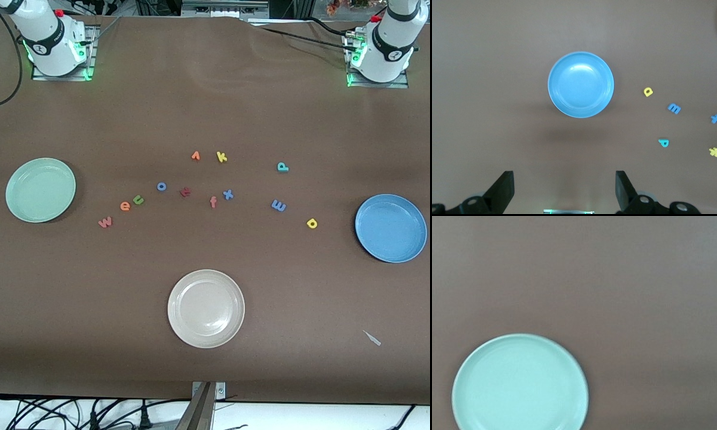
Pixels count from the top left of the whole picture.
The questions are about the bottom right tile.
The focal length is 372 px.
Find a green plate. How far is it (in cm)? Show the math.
Position in the image: (520, 399)
Opposite edges: (451, 398), (589, 398)
Span in the image = 589 − 451 = 138 px
Physical span ≈ 20.1 cm
Distance from the camera = focal length × physical span ÷ span in the image = 372 × 20.1 ÷ 138 = 54.2 cm
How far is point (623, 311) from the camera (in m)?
0.53
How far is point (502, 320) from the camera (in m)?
0.54
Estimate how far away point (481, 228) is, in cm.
51.2
